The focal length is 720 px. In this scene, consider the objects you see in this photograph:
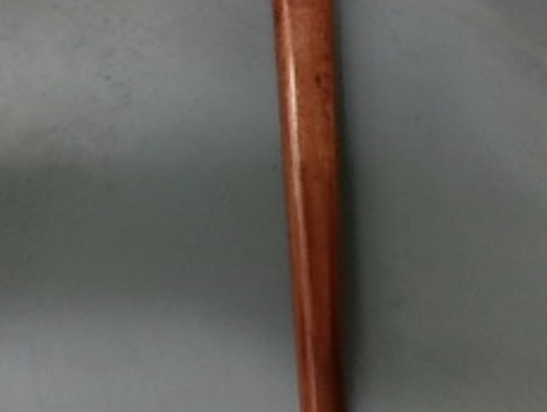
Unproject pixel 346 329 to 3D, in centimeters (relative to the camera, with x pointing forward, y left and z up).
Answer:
(14.6, -1.5, -2.5)

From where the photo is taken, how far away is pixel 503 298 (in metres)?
0.149

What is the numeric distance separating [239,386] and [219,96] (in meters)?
0.057

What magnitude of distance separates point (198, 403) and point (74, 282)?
0.111 ft

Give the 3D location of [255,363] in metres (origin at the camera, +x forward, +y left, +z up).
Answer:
(0.145, 0.004, -0.031)

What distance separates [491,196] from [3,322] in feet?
0.321

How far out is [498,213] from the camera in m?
0.147

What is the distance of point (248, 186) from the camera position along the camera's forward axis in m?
0.140

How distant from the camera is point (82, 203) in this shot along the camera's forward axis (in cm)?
13.8

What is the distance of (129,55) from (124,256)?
3.8 cm

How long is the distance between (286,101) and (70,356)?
64mm

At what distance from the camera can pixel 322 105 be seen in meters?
0.134

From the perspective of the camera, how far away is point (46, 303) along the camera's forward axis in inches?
5.48

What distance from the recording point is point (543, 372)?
0.499 ft

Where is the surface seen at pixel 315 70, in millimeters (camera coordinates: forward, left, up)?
(133, -8, 25)

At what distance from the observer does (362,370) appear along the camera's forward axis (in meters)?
0.148

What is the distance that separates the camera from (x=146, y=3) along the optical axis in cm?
13.4
